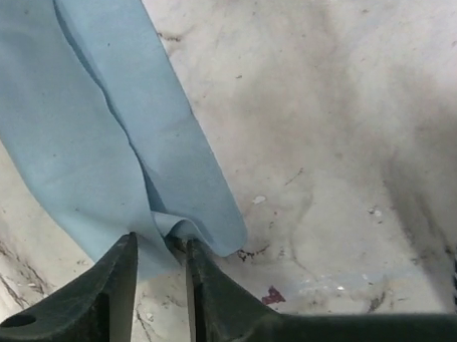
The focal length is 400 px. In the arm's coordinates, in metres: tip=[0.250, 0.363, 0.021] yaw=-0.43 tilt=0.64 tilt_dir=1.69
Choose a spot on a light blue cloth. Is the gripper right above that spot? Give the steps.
Light blue cloth: at (49, 32)
Going straight down, the gripper lands at: (164, 244)
Gap right in the image ≈ -0.043 m
Gap up in the image ≈ 0.078 m
Image right, in the arm's axes = (cos(yaw), sin(yaw)) = (cos(-0.43), sin(-0.43)) = (0.909, -0.417)
Image up, in the arm's axes = (-sin(yaw), cos(yaw)) = (0.417, 0.909)
Move = gap right × image right + gap up × image up = -0.043 × (0.909, -0.417) + 0.078 × (0.417, 0.909) = (-0.007, 0.089) m
Target = tip + move = (0.250, 0.363) + (-0.007, 0.089) = (0.243, 0.452) m
Length of the move = √((-0.007)² + 0.089²) = 0.089 m
Lined up (within 0.02 m)? 0.089 ≥ 0.02, so no
